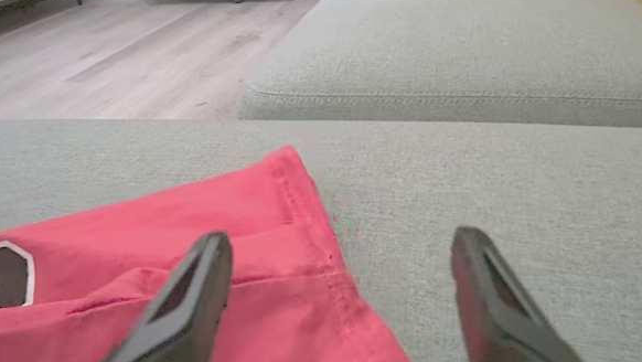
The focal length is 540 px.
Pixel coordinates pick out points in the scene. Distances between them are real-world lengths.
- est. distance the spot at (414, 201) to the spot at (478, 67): 0.337 m
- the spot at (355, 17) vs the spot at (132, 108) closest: the spot at (355, 17)
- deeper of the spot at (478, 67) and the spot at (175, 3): the spot at (175, 3)
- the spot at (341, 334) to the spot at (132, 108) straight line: 1.496 m
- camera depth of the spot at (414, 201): 0.299 m
